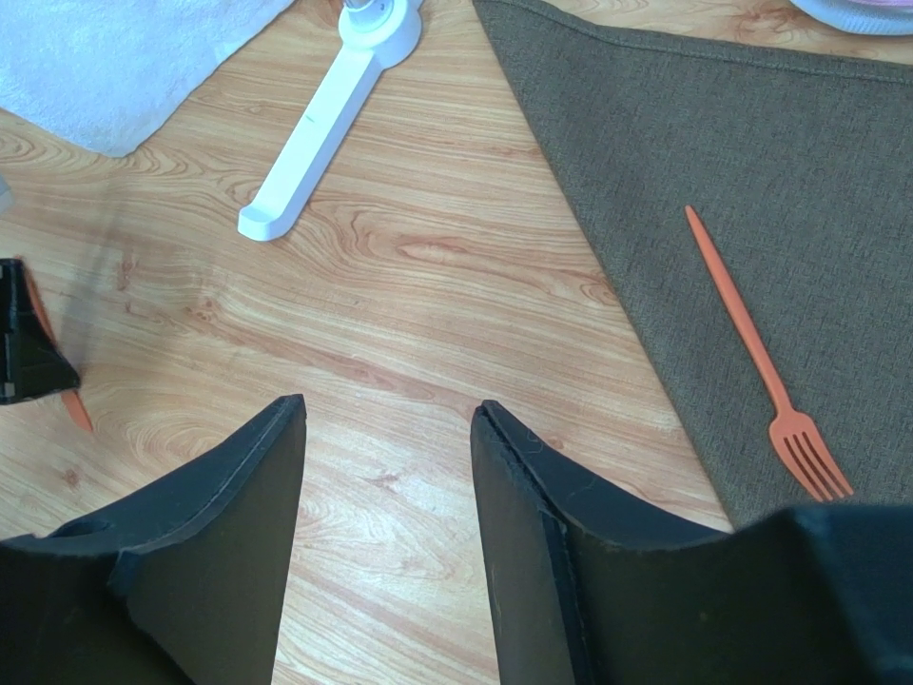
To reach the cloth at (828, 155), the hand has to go right.
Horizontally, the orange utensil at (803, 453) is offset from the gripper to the right.
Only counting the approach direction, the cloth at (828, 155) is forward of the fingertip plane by 22 cm.
